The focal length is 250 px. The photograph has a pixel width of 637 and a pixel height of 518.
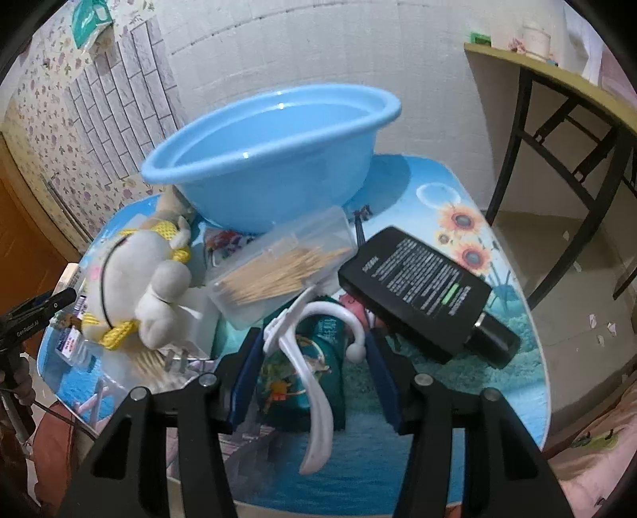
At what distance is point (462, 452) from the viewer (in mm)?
85

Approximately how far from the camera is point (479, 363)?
115 millimetres

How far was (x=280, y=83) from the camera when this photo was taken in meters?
0.550

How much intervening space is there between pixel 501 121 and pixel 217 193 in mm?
886

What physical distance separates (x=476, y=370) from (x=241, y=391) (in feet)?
0.420

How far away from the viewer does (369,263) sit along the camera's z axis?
0.483 feet

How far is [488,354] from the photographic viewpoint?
0.103 meters

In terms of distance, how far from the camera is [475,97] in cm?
48.8

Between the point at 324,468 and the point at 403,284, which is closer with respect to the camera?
the point at 324,468

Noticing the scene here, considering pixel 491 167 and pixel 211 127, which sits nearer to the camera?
pixel 211 127

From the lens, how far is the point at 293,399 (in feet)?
0.374

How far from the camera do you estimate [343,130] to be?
121 millimetres

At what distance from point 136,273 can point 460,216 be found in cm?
26.3

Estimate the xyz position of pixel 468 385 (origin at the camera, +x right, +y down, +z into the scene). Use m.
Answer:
(0.088, 0.067, 0.109)

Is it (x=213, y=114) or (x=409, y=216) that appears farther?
(x=213, y=114)

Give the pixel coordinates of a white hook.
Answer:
[320,414]

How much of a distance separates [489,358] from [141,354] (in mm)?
221

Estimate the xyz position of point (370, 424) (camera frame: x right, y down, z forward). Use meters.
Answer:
(0.029, 0.082, 0.108)
